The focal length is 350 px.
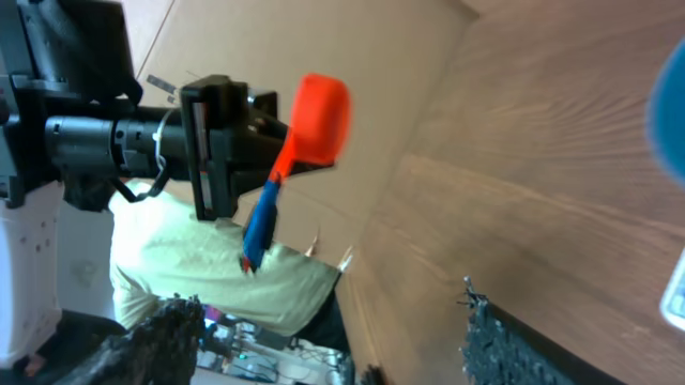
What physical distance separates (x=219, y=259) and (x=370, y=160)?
49.5cm

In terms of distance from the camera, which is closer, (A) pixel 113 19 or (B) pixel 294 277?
(A) pixel 113 19

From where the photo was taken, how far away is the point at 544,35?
55.0 centimetres

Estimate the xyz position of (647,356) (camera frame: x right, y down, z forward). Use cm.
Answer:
(22.5, 12.1, 25.2)

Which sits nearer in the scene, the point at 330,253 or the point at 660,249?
the point at 660,249

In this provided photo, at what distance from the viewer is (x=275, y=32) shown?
0.783m

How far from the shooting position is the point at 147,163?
238 mm

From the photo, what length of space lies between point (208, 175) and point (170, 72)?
645 mm

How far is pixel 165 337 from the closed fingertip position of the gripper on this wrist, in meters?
0.043

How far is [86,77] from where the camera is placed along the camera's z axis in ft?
0.741

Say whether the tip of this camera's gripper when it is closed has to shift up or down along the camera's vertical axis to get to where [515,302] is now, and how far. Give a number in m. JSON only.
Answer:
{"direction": "down", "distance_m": 0.087}

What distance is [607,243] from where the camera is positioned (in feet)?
1.029

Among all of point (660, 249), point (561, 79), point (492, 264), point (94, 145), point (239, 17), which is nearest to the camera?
point (94, 145)

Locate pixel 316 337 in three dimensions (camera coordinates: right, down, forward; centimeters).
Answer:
(-7.1, 44.7, 105.8)

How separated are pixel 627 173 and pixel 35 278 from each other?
551 millimetres

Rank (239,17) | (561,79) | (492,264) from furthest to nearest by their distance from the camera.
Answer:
(239,17), (561,79), (492,264)

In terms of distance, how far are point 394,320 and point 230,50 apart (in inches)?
25.88

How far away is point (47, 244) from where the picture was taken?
310 mm

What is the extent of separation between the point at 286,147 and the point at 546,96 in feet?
1.406

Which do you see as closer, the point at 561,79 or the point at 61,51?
the point at 61,51

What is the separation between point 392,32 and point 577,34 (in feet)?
1.447

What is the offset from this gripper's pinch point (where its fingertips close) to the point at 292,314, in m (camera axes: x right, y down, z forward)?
(-0.139, 0.332, 0.932)

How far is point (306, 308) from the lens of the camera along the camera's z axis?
3.366ft

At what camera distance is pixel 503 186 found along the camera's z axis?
1.582 feet

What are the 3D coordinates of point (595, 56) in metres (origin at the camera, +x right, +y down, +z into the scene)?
(0.319, -0.168, 0.429)

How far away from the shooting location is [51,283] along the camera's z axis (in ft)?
1.107

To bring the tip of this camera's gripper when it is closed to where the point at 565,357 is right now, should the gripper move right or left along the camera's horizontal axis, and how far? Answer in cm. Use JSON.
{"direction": "right", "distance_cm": 4.2}
